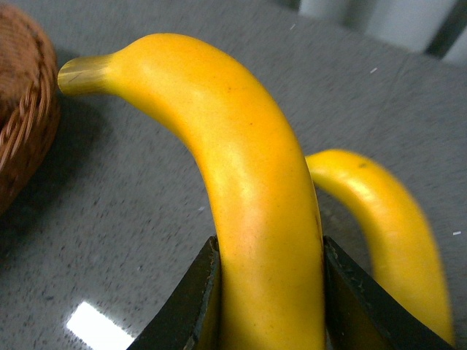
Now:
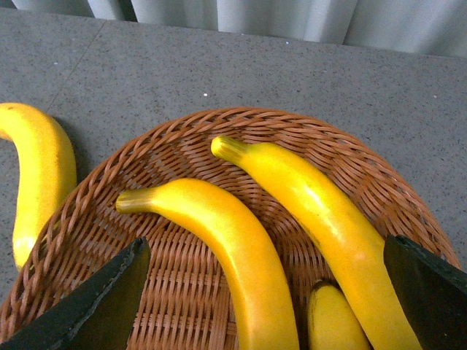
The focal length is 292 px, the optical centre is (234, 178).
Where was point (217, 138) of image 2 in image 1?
out of view
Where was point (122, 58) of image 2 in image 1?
[441, 111]
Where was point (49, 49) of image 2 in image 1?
[347, 75]
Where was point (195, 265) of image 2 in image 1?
out of view
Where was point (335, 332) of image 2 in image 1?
out of view
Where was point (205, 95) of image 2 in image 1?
out of view
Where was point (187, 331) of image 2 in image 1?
out of view
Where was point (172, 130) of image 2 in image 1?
out of view
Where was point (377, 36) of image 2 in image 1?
out of view
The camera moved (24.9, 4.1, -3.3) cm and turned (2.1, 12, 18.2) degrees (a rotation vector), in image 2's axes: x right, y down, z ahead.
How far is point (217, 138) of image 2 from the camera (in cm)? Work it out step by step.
Match in image 1: out of view, so can't triangulate
Depth by eye ≈ 20.9 cm
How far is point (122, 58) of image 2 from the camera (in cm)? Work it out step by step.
Match in image 1: (441, 111)
Lens distortion: small
Corrected for the turn = (441, 111) rotated by (-2.1, -12, -18.2) degrees = (334, 83)
Parallax in x = 334 - 122 = 212 px
Pixels from centre = 334 - 234 = 100 px
Depth = (focal length * move right - pixels from centre * move ahead) / parallax = (292 * 24.9 - 100 * (-3.3)) / 212 = (7270.8 - (-330)) / 212 = 7600.8 / 212 = 35.9 cm
